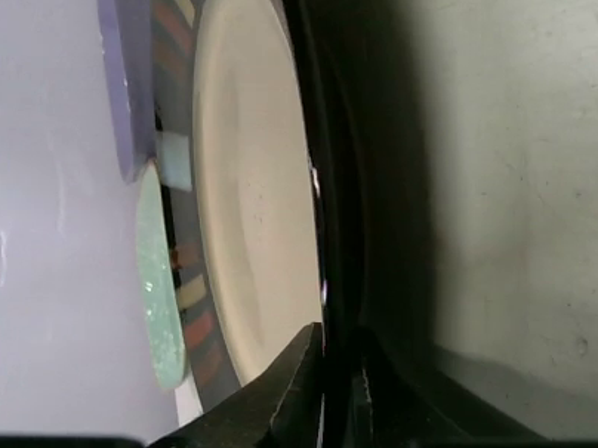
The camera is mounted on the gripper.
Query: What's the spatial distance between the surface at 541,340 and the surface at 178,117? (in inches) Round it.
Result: 9 inches
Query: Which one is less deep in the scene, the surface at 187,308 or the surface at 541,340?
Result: The surface at 541,340
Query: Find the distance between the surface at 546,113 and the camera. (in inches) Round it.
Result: 3 inches
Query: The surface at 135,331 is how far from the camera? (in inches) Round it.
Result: 26 inches
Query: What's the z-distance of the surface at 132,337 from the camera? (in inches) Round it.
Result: 26 inches
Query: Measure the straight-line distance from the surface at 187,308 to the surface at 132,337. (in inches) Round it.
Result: 15 inches
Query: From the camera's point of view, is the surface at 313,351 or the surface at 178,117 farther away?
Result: The surface at 178,117
